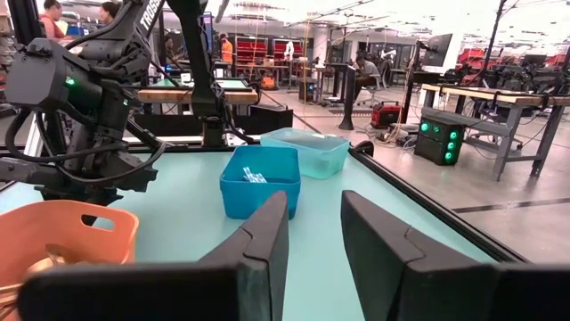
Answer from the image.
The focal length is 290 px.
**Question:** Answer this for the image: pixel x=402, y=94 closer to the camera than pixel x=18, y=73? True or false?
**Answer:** False

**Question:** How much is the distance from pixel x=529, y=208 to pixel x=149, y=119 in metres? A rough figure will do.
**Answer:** 3.2

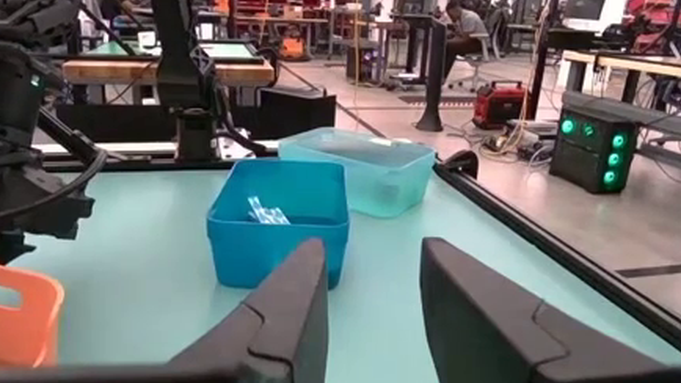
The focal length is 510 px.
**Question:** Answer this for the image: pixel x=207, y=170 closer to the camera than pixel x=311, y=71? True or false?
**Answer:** True

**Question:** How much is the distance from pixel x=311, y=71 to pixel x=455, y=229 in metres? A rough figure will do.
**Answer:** 4.5

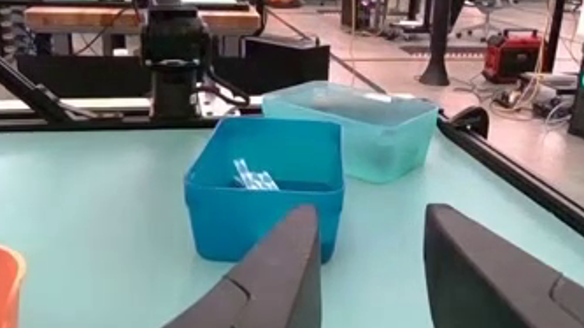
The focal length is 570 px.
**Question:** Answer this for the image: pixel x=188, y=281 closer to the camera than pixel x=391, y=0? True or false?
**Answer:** True

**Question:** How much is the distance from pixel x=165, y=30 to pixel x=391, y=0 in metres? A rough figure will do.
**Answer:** 4.7

